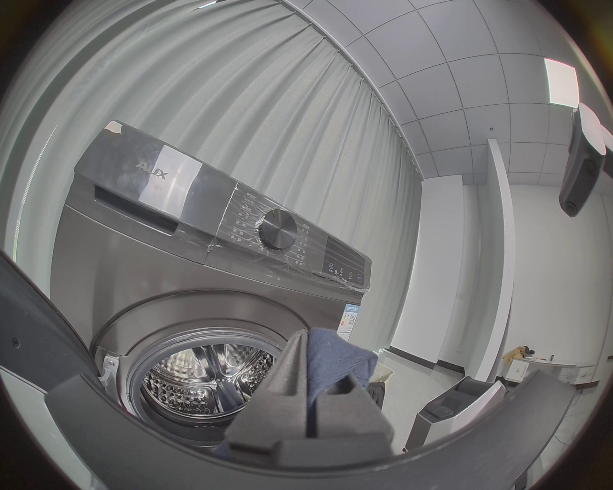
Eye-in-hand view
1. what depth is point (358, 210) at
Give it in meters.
1.282 meters
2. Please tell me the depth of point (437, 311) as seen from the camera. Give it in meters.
1.761 meters
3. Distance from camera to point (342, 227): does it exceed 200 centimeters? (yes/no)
no
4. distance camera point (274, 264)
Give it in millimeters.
251 millimeters
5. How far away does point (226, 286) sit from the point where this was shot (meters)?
0.213 meters
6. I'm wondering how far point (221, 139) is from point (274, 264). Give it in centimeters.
75.5 centimeters
